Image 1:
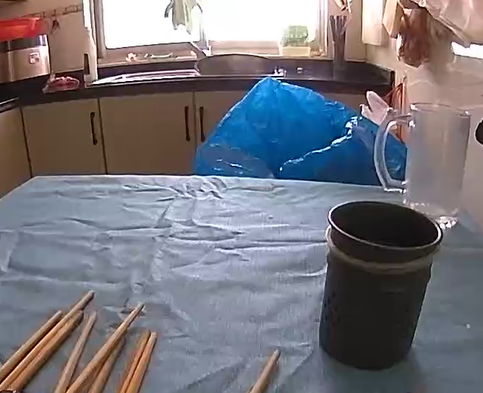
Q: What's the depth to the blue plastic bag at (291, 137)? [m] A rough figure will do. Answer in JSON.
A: {"result_m": 0.9}
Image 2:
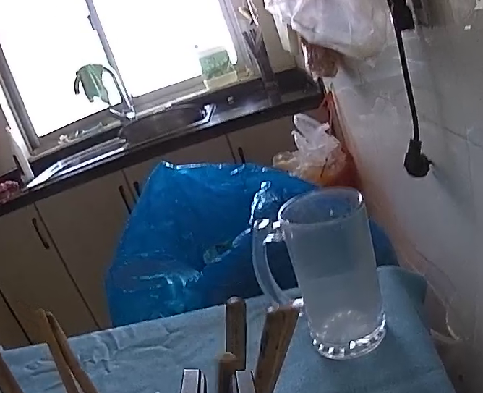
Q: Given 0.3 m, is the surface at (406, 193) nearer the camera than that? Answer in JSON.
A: {"result": false}
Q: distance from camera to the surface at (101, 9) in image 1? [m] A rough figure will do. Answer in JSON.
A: {"result_m": 2.0}
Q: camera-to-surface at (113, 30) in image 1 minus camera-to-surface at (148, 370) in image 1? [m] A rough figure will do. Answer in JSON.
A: {"result_m": 1.7}
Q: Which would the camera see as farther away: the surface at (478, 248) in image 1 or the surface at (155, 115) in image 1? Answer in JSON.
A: {"result": "surface at (155, 115) in image 1"}
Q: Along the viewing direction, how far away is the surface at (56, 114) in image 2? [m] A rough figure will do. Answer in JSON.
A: {"result_m": 1.9}
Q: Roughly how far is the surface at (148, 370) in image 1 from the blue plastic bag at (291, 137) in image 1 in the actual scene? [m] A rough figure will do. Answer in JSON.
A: {"result_m": 0.6}
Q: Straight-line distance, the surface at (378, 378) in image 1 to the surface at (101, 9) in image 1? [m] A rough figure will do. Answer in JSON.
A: {"result_m": 2.1}
